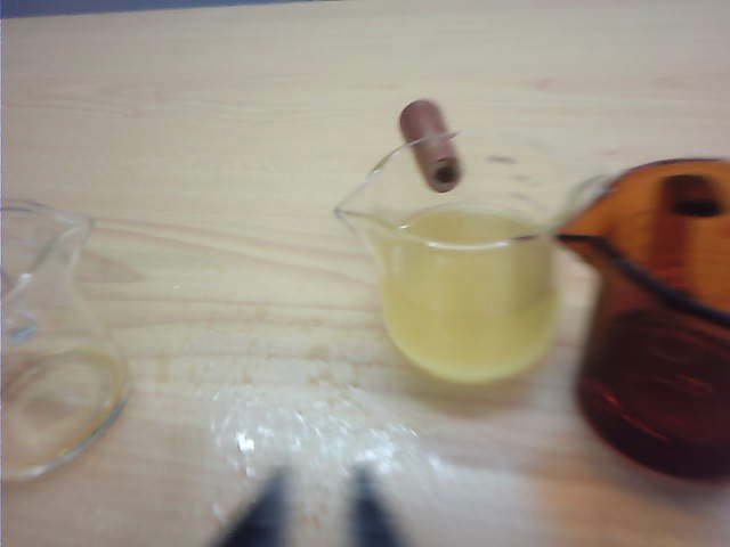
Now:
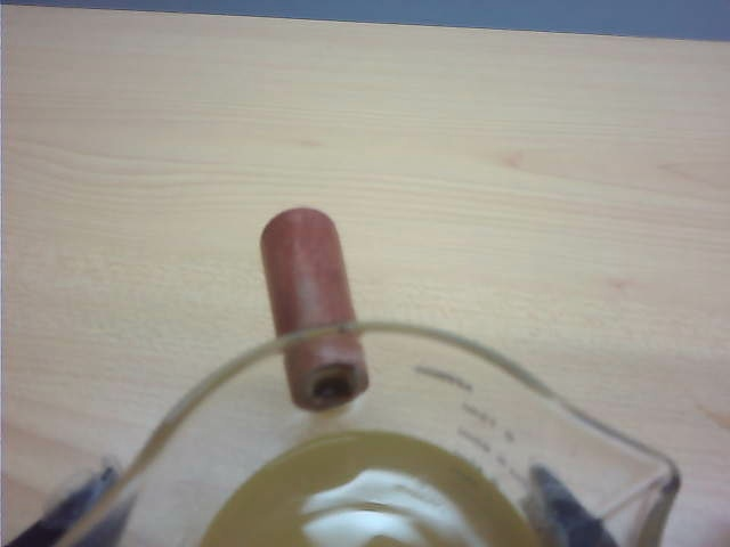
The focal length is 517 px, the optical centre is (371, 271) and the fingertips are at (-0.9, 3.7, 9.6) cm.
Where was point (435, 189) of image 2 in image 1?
[483, 108]
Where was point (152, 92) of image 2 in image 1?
[271, 63]
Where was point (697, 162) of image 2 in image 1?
[687, 75]
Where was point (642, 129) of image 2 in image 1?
[648, 55]
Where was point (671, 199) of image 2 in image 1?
[660, 100]
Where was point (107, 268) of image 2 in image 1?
[273, 166]
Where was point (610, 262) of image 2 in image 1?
[606, 141]
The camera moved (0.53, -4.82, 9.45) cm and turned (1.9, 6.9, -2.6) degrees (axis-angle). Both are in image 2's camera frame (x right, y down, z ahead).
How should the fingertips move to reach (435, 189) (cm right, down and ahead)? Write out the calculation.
Same point in image 1: (483, 108)
Lens distortion: small
Corrected for the turn = (483, 108) rotated by (-1.9, -6.9, 2.6) degrees = (425, 133)
Shift in y = 133 − 189 = -56 px
Pixels from centre = 133 − 271 = -138 px
Depth = (focal length × move down − pixels from centre × move ahead) / shift = (517 × (-4.82) − (-138) × 9.45) / (-56) = (-2491.94 − (-1304.1)) / (-56) = -1187.84 / (-56) = 21.2 cm
Right of the camera = (x − centre x) × depth / focal length = (435 − 371) × 21.2 / 517 = 2.6 cm
Down from the camera = (y − centre y) × depth / focal length = (189 − 271) × 21.2 / 517 = -3.4 cm
From the fingertips = (right, down, depth) − fingertips = (2.6, -3.4, 21.2) − (-0.9, 3.7, 9.6) = (3.5, -7.1, 11.6) cm
Between the fingers? no
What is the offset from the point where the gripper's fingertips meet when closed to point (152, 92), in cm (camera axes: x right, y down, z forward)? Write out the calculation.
Same point in image 1: (271, 63)
Lens distortion: small
Corrected for the turn = (271, 63) rotated by (-1.9, -6.9, 2.6) degrees = (216, 71)
Shift in x = 216 − 152 = 64 px
Pixels from centre = 216 − 371 = -155 px
Depth = (focal length × move right − pixels from centre × move ahead) / shift = (517 × 0.53 − (-155) × 9.45) / 64 = (274.01 − (-1464.75)) / 64 = 1738.76 / 64 = 27.2 cm
Right of the camera = (x − centre x) × depth / focal length = (152 − 371) × 27.2 / 517 = -11.5 cm
Down from the camera = (y − centre y) × depth / focal length = (92 − 271) × 27.2 / 517 = -9.4 cm
From the fingertips = (right, down, depth) − fingertips = (-11.5, -9.4, 27.2) − (-0.9, 3.7, 9.6) = (-10.6, -13.1, 17.6) cm
Between the fingers? no
